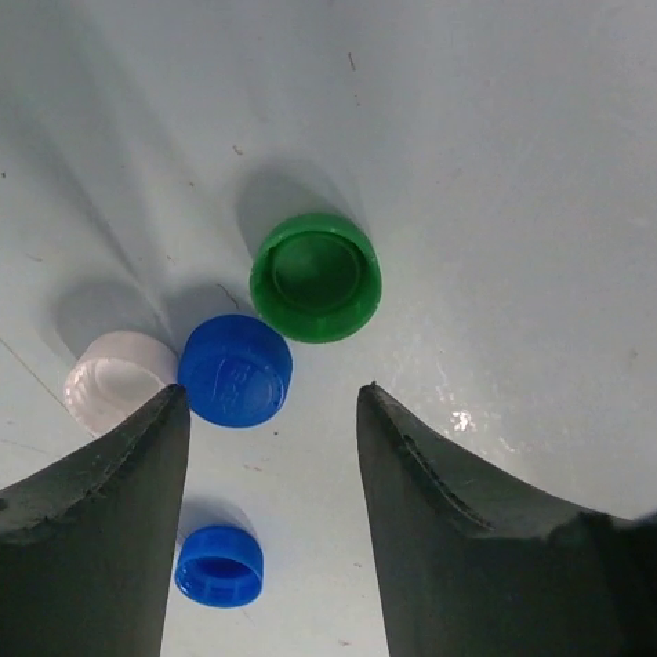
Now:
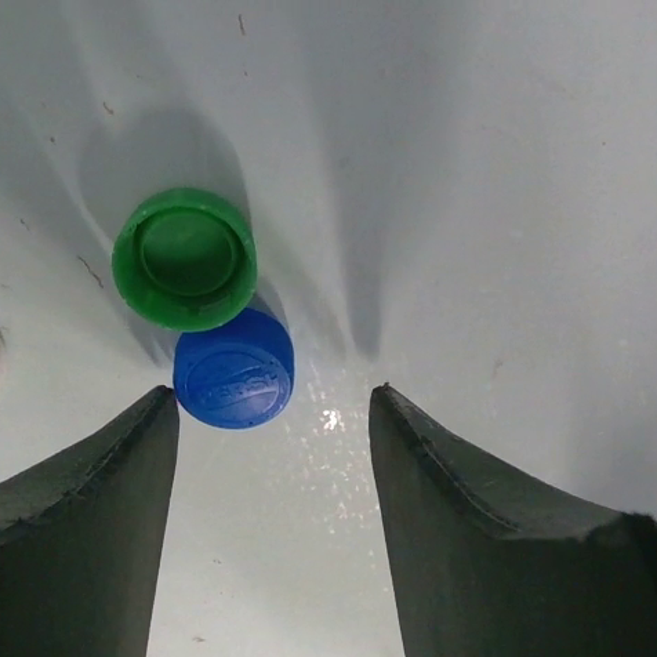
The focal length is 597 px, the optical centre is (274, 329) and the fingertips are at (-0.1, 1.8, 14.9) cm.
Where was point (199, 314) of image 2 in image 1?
[328, 326]
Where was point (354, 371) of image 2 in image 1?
[481, 371]
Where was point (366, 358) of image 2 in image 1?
[493, 357]
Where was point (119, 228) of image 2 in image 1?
[255, 253]
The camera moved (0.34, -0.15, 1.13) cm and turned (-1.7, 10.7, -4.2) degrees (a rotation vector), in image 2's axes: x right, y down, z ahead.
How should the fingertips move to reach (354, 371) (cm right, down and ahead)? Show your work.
In image 1: (481, 371)
Lens distortion: small
Corrected for the turn = (481, 371) rotated by (1.7, -10.7, 4.2) degrees = (359, 362)
Parallax in y = 362 - 371 = -9 px, too small to triangulate
Estimated depth ≈ 15.7 cm
Right of the camera = (x - centre x) * depth / focal length = (354 - 274) * 15.7 / 597 = 2.1 cm
Down from the camera = (y - centre y) * depth / focal length = (371 - 329) * 15.7 / 597 = 1.1 cm
From the fingertips = (right, down, depth) - fingertips = (2.1, 1.1, 15.7) - (-0.1, 1.8, 14.9) = (2.2, -0.7, 0.8) cm
If I closed now, would that point be between the fingertips? maybe
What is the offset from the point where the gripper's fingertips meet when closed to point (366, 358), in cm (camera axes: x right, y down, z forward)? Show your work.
In image 1: (493, 357)
Lens distortion: small
Corrected for the turn = (493, 357) rotated by (1.7, -10.7, 4.2) degrees = (371, 350)
Parallax in y = 350 - 358 = -8 px, too small to triangulate
Estimated depth ≈ 15.4 cm
Right of the camera = (x - centre x) * depth / focal length = (366 - 274) * 15.4 / 597 = 2.4 cm
Down from the camera = (y - centre y) * depth / focal length = (358 - 329) * 15.4 / 597 = 0.7 cm
From the fingertips = (right, down, depth) - fingertips = (2.4, 0.7, 15.4) - (-0.1, 1.8, 14.9) = (2.5, -1.1, 0.5) cm
If I closed now, would that point be between the fingertips? maybe
